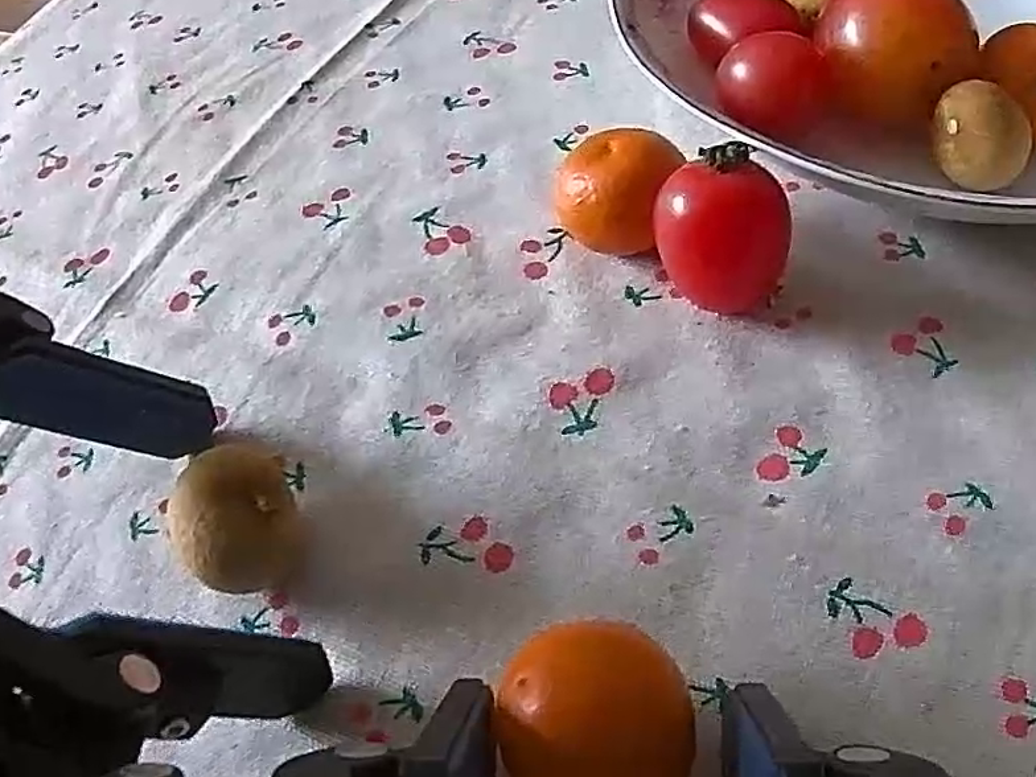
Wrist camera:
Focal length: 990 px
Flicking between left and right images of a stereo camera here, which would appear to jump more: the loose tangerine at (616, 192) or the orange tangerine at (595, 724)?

The orange tangerine.

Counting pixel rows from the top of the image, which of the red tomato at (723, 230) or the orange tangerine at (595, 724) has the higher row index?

The orange tangerine.

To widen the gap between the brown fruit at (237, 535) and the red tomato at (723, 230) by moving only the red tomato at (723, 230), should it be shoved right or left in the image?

Right.

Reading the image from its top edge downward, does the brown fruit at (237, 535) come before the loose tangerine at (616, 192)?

No.

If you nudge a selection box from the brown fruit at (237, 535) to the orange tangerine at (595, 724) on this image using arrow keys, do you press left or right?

Right.

